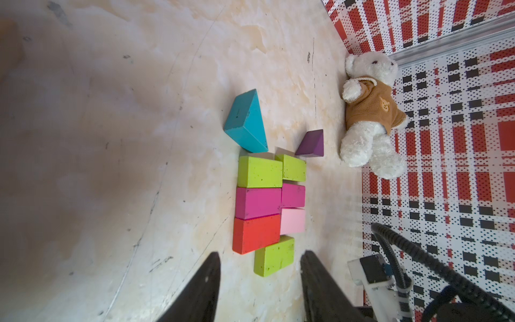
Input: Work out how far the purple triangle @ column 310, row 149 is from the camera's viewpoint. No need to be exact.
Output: about 27 centimeters
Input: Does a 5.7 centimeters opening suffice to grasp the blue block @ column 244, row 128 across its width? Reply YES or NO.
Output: YES
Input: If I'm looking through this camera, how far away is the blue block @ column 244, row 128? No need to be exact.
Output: about 16 centimeters
